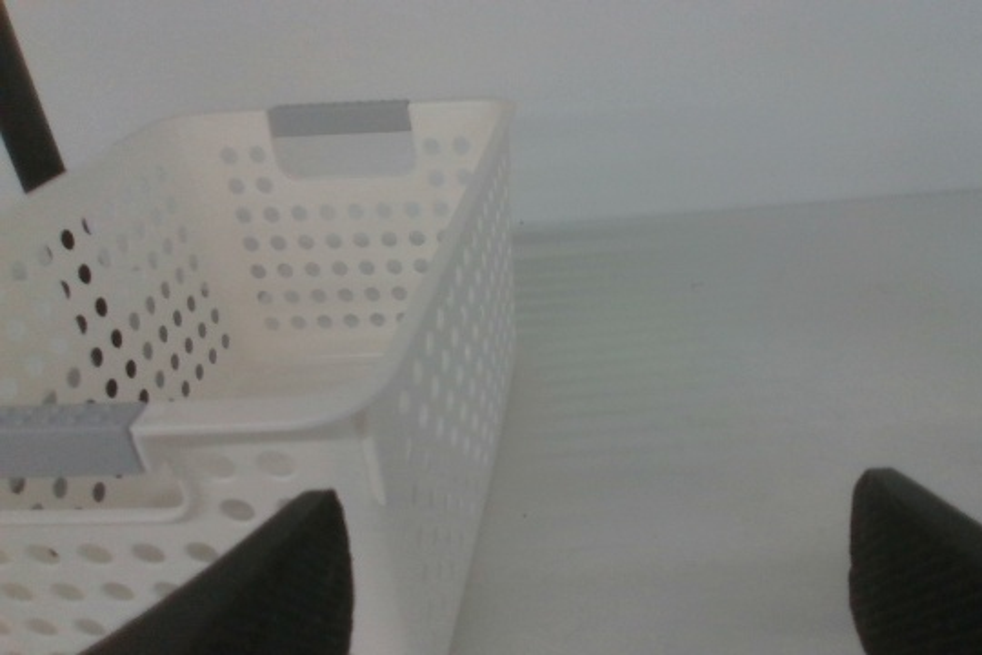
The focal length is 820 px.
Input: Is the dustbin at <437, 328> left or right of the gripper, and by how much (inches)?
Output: About 1.9in left, I think.
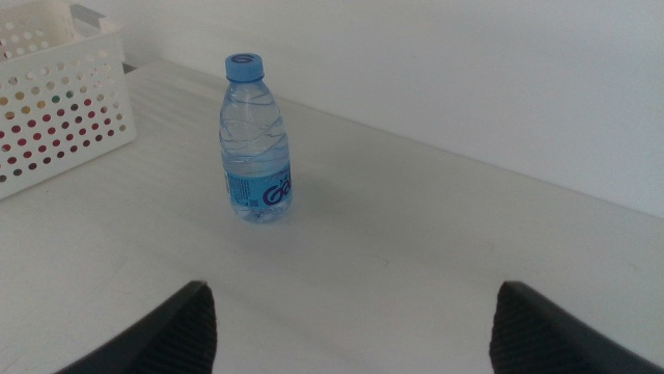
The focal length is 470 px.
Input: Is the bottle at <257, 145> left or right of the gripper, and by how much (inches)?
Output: About 2.9in left, I think.
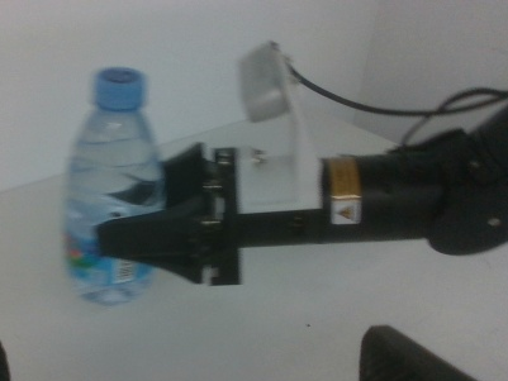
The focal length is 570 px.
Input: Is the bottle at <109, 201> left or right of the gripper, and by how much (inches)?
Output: About 1.6in left, I think.
